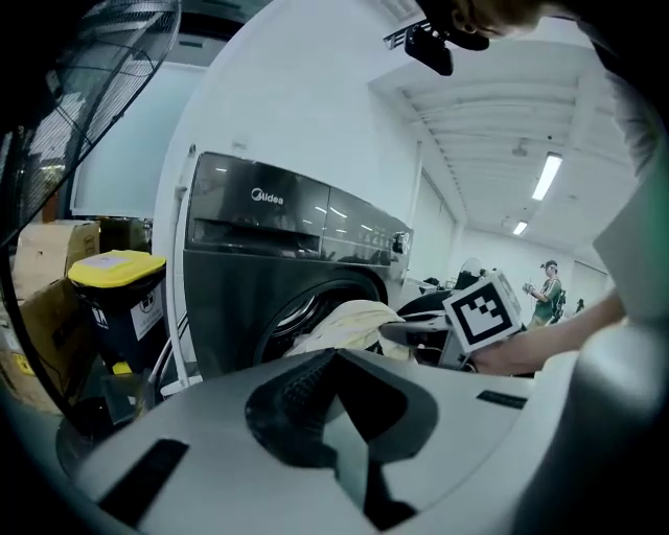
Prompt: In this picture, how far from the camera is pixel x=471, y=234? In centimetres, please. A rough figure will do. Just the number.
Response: 426

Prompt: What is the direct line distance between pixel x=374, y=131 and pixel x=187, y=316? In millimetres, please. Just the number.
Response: 1837

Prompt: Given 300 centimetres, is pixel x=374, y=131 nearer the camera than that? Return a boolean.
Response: True

